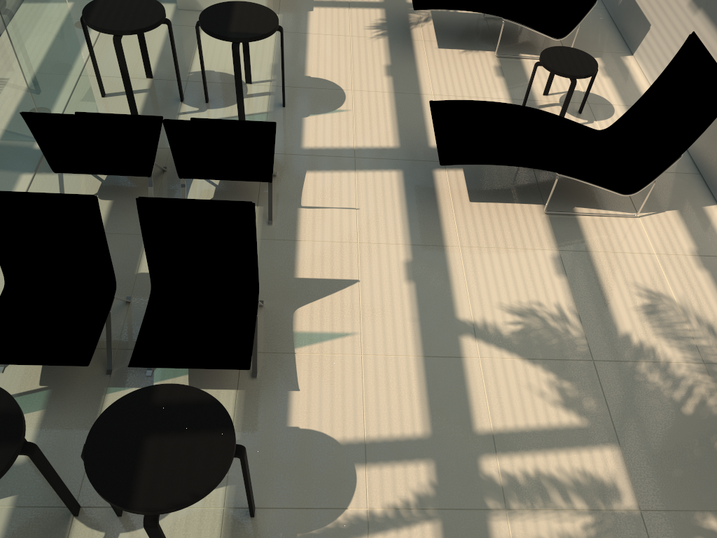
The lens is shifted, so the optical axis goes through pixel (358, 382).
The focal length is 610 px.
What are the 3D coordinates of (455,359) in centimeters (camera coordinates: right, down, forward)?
(67, -16, 424)

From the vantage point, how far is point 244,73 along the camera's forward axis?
6210 mm

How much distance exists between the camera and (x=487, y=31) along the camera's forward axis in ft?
23.4

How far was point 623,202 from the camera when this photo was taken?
5410mm

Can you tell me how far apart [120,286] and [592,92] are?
527 centimetres

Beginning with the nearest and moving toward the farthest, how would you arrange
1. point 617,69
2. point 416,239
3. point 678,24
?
point 416,239
point 678,24
point 617,69

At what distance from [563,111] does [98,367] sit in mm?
4847

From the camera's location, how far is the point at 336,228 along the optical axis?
16.2 ft

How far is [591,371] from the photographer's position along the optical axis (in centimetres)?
426

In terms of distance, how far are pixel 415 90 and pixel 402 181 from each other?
1.54 metres

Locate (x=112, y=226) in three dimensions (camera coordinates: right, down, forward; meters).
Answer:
(-1.92, -1.22, 4.77)

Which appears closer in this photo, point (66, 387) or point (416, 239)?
point (66, 387)

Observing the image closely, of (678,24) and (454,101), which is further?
(678,24)

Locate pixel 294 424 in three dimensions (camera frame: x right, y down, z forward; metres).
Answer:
(-0.40, 0.26, 3.84)

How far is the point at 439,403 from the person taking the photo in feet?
13.2

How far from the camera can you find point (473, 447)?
3831 millimetres

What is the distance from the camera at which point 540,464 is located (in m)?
3.79

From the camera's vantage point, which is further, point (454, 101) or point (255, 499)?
point (454, 101)

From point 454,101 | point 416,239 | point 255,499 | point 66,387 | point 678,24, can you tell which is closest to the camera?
point 255,499

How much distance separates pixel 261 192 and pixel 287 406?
85.6 inches

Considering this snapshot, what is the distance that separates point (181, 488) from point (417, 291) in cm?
253

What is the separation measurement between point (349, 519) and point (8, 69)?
4215 millimetres

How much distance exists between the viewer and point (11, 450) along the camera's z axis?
9.04 feet
